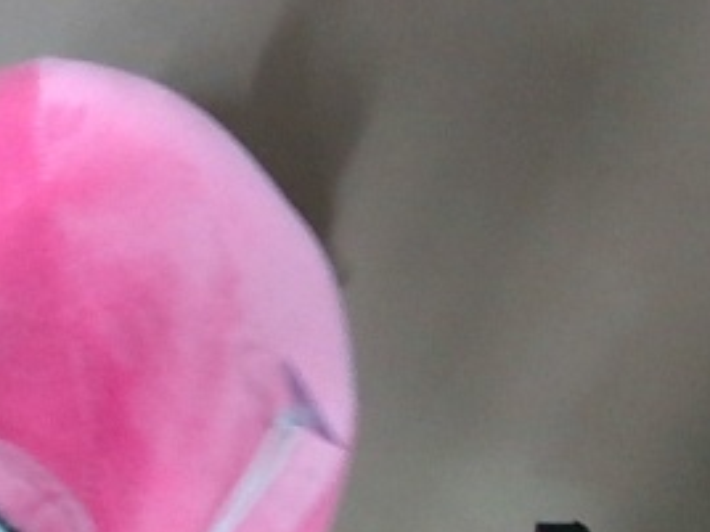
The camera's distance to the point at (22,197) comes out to 19.1 cm.
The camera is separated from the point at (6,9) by 55.1 cm.
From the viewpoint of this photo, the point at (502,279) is 69.6 cm away.
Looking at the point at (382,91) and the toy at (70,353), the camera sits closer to the toy at (70,353).
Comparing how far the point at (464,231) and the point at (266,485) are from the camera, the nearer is the point at (266,485).
